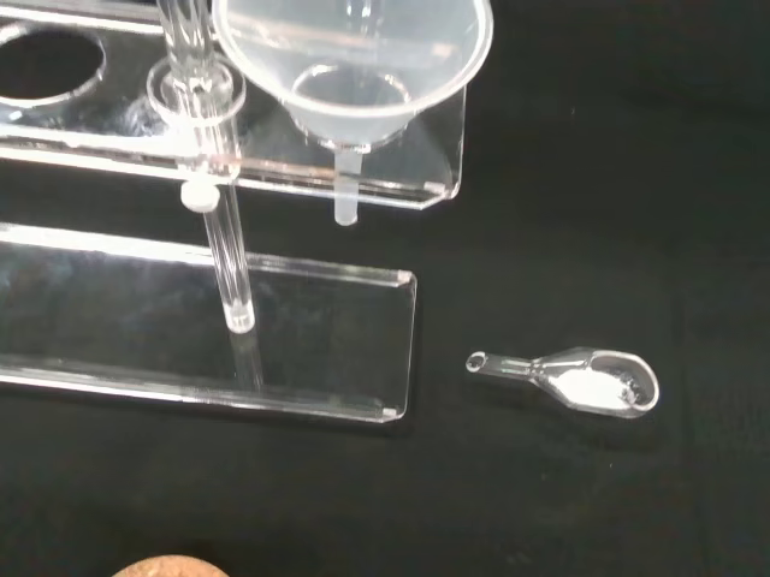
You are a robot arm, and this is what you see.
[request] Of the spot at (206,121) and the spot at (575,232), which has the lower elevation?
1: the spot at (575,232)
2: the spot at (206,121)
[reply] 1
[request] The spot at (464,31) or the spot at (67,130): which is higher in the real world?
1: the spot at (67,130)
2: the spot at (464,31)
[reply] 2
